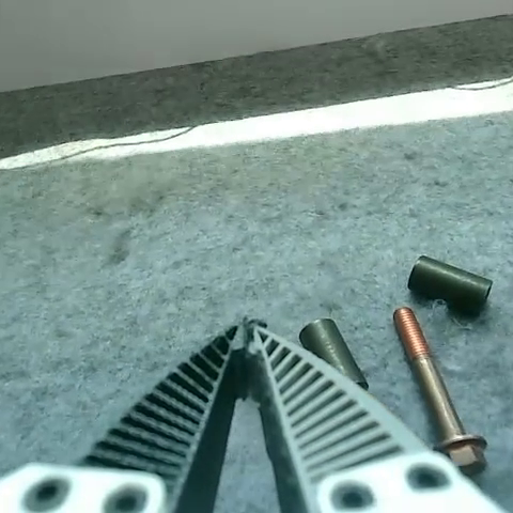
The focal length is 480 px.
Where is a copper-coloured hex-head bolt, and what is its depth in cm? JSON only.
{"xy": [464, 448], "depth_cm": 17.4}
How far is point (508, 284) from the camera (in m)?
0.235
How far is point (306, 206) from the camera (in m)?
0.287
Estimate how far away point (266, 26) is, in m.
0.412
